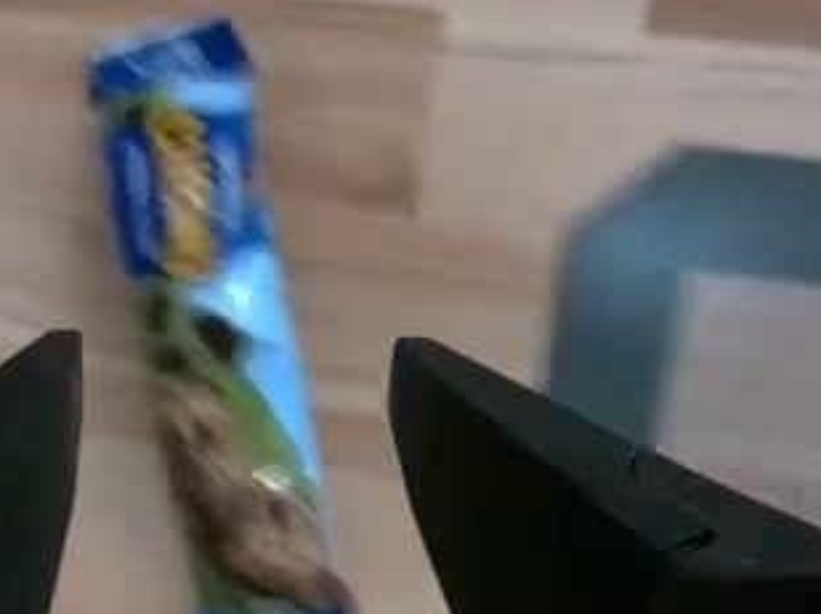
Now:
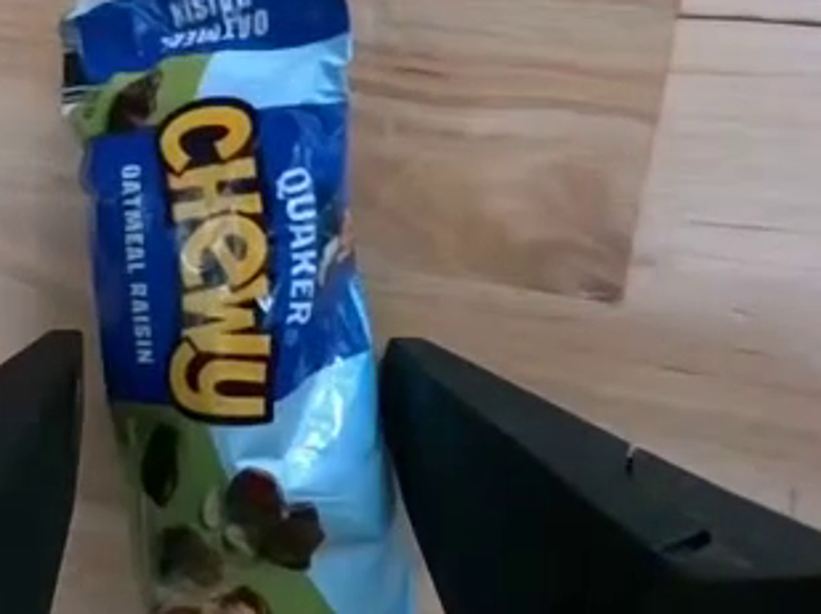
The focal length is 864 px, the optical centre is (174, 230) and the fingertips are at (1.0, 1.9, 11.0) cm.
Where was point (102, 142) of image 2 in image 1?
[117, 137]
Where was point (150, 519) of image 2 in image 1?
[153, 344]
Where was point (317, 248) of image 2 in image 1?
[242, 190]
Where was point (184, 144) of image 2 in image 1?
[167, 137]
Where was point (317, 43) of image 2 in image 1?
[239, 79]
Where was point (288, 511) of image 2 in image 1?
[231, 334]
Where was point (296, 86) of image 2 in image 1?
[228, 103]
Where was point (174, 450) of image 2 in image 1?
[166, 308]
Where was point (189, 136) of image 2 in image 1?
[169, 132]
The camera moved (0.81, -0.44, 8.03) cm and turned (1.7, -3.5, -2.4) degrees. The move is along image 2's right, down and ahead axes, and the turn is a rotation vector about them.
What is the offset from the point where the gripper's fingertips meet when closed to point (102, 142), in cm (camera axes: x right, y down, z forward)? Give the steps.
In image 1: (117, 137)
Lens distortion: small
Corrected for the turn = (117, 137) rotated by (-1.7, 3.5, 2.4) degrees = (173, 162)
Parallax in x = 173 - 102 = 71 px
Pixels from centre = 173 - 174 = -1 px
Depth = (focal length × move right - pixels from centre × move ahead) / parallax = (864 × 0.81 - (-1) × 8.03) / 71 = (699.84 - (-8.03)) / 71 = 707.87 / 71 = 10.0 cm
Right of the camera = (x - centre x) × depth / focal length = (102 - 174) × 10.0 / 864 = -0.8 cm
Down from the camera = (y - centre y) × depth / focal length = (142 - 230) × 10.0 / 864 = -1.0 cm
From the fingertips = (right, down, depth) - fingertips = (-0.8, -1.0, 10.0) - (1.0, 1.9, 11.0) = (-1.8, -2.9, -1.0) cm
Between the fingers? no
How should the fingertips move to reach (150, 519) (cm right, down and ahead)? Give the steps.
In image 1: (153, 344)
Lens distortion: small
Corrected for the turn = (153, 344) rotated by (-1.7, 3.5, 2.4) degrees = (200, 370)
Parallax in y = 370 - 519 = -149 px
Pixels from centre = 370 - 230 = 140 px
Depth = (focal length × move down - pixels from centre × move ahead) / parallax = (864 × (-0.44) - 140 × 8.03) / (-149) = (-380.16 - 1124.2) / (-149) = -1504.36 / (-149) = 10.1 cm
Right of the camera = (x - centre x) × depth / focal length = (150 - 174) × 10.1 / 864 = -0.3 cm
Down from the camera = (y - centre y) × depth / focal length = (519 - 230) × 10.1 / 864 = 3.4 cm
From the fingertips = (right, down, depth) - fingertips = (-0.3, 3.4, 10.1) - (1.0, 1.9, 11.0) = (-1.3, 1.5, -0.9) cm
Between the fingers? maybe
